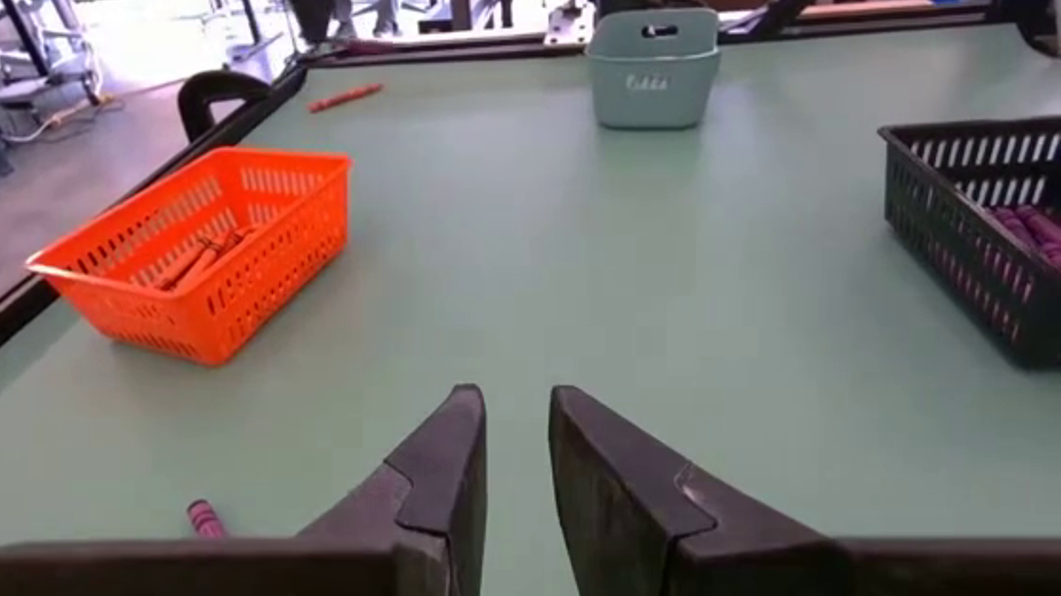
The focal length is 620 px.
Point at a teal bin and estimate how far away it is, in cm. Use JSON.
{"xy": [653, 67], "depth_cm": 50.2}
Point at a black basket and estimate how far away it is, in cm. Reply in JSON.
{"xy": [982, 228], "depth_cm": 27.7}
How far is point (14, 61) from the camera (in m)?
3.479
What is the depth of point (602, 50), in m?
0.599
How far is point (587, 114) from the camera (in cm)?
59.0
